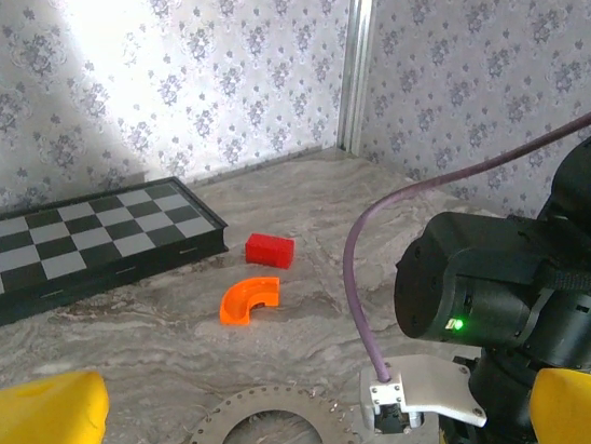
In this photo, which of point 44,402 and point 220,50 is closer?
point 44,402

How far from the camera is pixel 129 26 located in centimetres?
61.7

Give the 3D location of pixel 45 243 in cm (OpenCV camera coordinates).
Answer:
(-30.1, 2.6, 51.8)

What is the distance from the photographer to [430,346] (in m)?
0.452

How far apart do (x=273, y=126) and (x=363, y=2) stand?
12.38 inches

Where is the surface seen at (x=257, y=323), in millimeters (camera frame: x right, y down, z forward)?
(-43, 114, 473)

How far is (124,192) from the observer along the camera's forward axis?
2.094 ft

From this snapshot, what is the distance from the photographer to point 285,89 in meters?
0.853

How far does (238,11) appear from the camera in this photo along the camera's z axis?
722 mm

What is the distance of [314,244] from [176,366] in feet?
0.885

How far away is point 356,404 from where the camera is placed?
0.386 meters

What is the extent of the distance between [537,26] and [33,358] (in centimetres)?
82.4

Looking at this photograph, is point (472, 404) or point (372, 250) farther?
point (372, 250)

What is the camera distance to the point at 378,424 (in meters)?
0.262

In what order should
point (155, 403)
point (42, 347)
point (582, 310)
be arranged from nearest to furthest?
point (582, 310), point (155, 403), point (42, 347)

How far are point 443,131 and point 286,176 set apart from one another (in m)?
0.331

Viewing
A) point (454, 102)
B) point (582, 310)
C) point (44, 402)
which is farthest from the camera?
point (454, 102)

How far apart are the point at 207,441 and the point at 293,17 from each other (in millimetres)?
725

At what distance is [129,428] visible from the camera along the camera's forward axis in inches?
14.10

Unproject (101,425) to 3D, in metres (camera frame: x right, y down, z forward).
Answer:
(-0.043, 0.045, 0.093)

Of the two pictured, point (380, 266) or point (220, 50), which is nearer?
point (380, 266)

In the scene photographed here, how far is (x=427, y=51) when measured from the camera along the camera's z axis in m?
0.820

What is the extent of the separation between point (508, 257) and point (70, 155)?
61.7 centimetres
